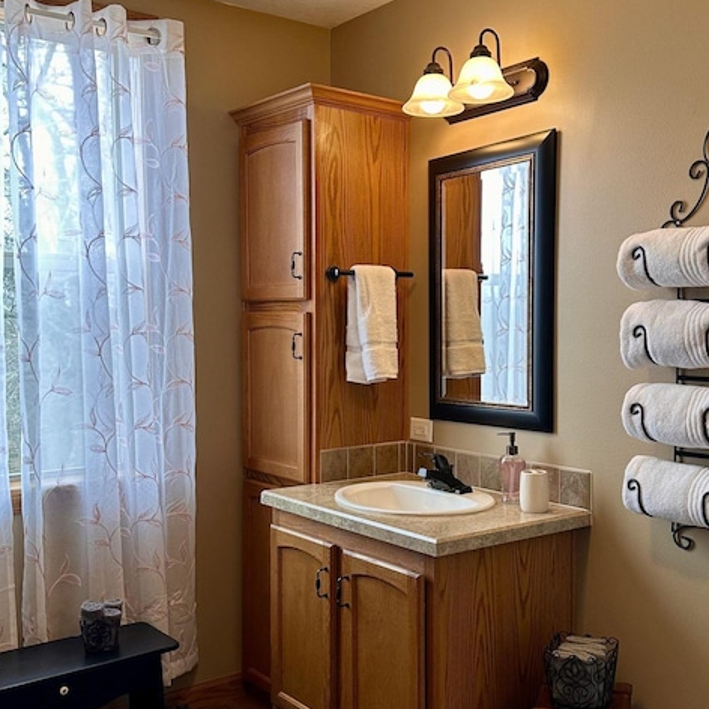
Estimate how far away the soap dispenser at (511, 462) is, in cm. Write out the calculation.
Endpoints: (512, 431), (512, 502)
Actual size ~ 22.5 cm
Size in pixels = 502 - 431 = 71 px
Focal length ~ 890 px
Depth = focal length * actual size / size in pixels = 890 * 22.5 / 71 = 282.0 cm
